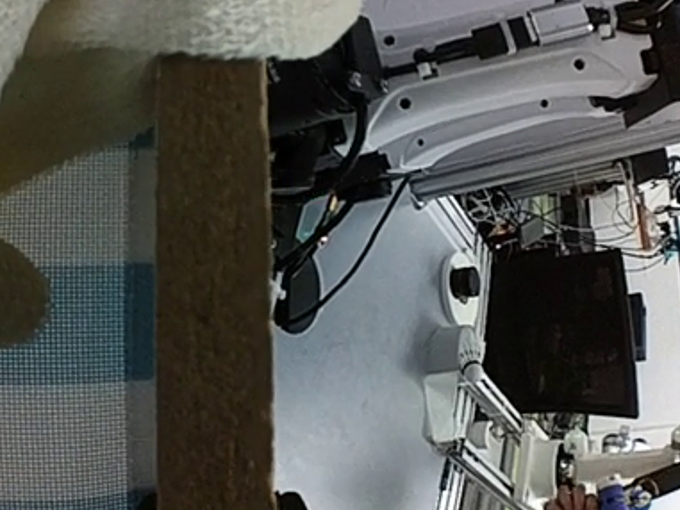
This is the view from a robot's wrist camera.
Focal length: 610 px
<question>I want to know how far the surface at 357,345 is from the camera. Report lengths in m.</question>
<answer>0.702 meters</answer>
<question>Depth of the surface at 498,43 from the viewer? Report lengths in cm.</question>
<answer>28.8 centimeters</answer>
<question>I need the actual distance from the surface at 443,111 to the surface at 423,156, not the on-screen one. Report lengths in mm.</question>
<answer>169 millimeters</answer>
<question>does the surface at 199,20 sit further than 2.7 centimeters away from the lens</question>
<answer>yes</answer>
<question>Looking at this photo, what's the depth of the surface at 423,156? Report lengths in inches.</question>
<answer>18.8 inches</answer>
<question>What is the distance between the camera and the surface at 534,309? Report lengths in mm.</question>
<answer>1908 millimeters</answer>
